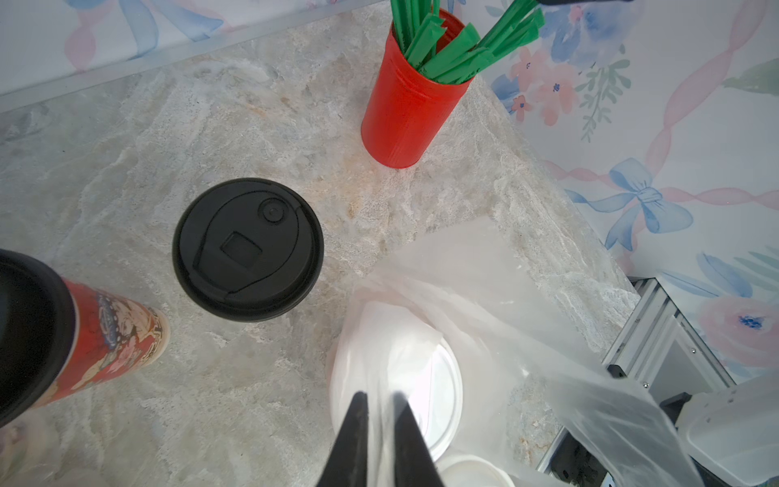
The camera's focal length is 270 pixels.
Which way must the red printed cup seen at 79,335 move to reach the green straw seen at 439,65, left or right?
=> right
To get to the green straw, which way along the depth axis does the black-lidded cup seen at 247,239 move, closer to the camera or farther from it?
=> farther
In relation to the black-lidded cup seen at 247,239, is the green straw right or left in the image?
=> right
